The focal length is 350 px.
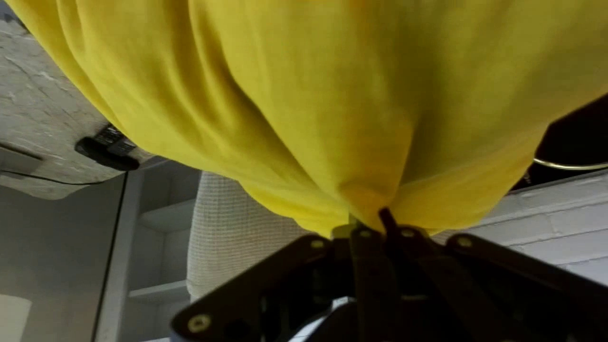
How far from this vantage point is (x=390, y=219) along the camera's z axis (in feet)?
0.461

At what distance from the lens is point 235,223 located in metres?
0.606

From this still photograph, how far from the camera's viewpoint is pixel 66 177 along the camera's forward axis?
3.793 ft

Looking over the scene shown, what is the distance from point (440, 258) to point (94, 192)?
205.3 cm

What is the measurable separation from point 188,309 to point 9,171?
1348 millimetres

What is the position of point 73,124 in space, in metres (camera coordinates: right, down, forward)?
(-0.604, -0.127, 0.910)

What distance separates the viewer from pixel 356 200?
144mm

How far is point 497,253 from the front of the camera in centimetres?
11.3

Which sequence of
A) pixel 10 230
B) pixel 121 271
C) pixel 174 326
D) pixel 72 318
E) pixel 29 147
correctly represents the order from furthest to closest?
pixel 121 271, pixel 72 318, pixel 10 230, pixel 29 147, pixel 174 326

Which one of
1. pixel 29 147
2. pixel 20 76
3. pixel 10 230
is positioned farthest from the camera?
pixel 10 230

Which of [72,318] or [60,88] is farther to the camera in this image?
[72,318]

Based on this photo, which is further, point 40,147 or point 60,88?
point 40,147

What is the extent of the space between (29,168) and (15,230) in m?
0.531

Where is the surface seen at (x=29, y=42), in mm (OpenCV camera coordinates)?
(-530, -251, 669)

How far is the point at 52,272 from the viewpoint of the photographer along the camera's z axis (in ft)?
5.122

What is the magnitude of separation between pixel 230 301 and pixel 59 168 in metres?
1.267

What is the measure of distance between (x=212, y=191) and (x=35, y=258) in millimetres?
1366

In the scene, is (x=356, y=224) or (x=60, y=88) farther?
(x=60, y=88)

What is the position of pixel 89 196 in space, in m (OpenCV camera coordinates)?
(-1.103, 0.122, 1.778)

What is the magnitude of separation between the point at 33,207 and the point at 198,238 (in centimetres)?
133.2

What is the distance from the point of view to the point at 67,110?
86.3 centimetres

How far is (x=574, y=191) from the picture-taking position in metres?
1.011

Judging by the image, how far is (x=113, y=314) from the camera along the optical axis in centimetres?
188.9
